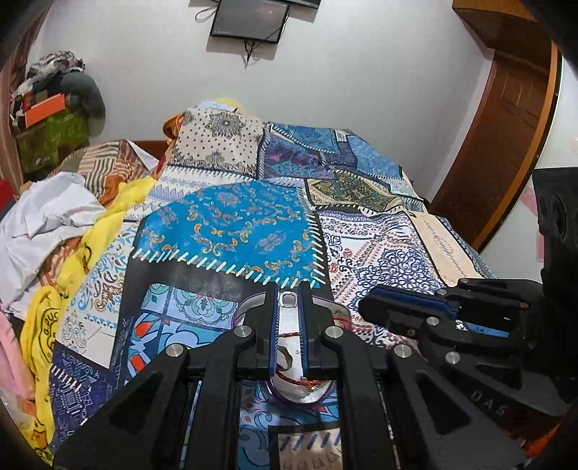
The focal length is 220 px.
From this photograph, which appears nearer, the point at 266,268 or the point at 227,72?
the point at 266,268

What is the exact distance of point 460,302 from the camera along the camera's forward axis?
10.6 centimetres

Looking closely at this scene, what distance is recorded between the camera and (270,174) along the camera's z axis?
0.538 metres

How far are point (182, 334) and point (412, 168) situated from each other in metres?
2.158

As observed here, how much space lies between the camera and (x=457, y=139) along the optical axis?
157.8 centimetres

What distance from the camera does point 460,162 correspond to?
1.567 m

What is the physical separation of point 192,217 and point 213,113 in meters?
0.407

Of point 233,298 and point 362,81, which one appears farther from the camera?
point 362,81

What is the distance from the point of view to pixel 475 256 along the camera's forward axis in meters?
0.350

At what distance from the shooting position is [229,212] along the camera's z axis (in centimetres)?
28.0

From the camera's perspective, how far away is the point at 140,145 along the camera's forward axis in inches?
26.95

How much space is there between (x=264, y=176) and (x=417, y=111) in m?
1.615

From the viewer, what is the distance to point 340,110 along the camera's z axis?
1.328 m

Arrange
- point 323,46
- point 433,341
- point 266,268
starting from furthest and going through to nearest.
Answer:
1. point 323,46
2. point 266,268
3. point 433,341

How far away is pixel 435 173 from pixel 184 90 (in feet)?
7.594

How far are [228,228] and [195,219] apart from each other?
1.65 inches

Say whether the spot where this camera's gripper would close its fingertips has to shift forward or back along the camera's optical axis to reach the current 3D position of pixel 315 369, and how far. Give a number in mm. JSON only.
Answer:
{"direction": "back", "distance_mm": 65}

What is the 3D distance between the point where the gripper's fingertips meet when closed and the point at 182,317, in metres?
0.106

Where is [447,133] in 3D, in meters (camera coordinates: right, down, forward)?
(1.483, -0.938, 1.545)

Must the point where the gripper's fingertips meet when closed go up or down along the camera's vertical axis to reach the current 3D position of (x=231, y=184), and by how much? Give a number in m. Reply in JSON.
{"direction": "up", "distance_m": 0.112}

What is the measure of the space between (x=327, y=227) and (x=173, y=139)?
1.949 ft

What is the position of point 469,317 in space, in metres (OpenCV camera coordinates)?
(0.120, 0.056, 0.104)

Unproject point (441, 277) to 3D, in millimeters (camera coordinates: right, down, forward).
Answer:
(205, 60, 247)

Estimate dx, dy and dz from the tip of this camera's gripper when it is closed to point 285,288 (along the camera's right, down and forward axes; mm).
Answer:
(-5, 23, 96)

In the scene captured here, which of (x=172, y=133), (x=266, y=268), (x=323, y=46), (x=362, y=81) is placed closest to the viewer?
(x=266, y=268)

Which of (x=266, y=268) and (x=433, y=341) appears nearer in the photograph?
(x=433, y=341)

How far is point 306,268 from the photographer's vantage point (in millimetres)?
253
